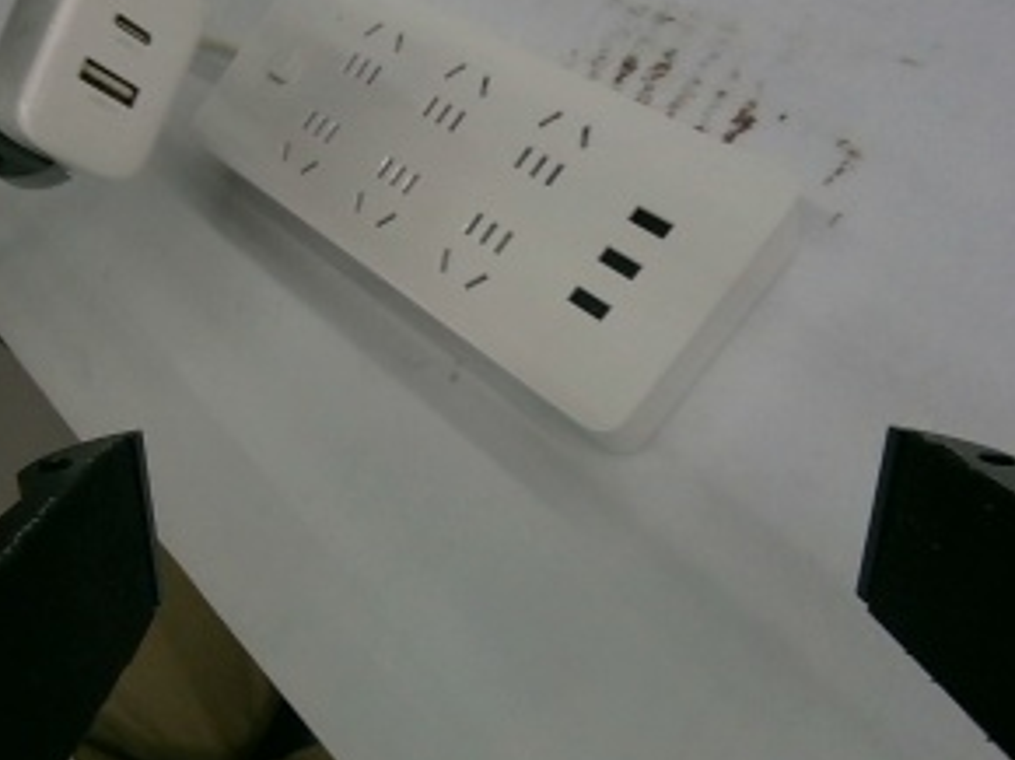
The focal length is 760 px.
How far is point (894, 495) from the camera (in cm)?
9.3
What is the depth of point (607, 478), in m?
0.227
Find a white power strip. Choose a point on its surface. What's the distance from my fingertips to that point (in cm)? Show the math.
Where the fingertips would meet: pixel (486, 456), depth ≈ 11.2 cm
White power strip: pixel (572, 229), depth ≈ 22.0 cm
Forward = object depth - fingertip depth = 22.0 - 11.2 = 10.8 cm
Right of the fingertips ≈ 3.3 cm
Down from the fingertips ≈ -5.9 cm
Distance = sqrt(forward^2 + right^2 + down^2) = sqrt(10.8^2 + 3.3^2 + (-5.9)^2) = 12.7 cm
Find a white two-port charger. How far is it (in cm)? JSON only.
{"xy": [89, 64], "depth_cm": 15.8}
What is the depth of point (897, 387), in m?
0.201
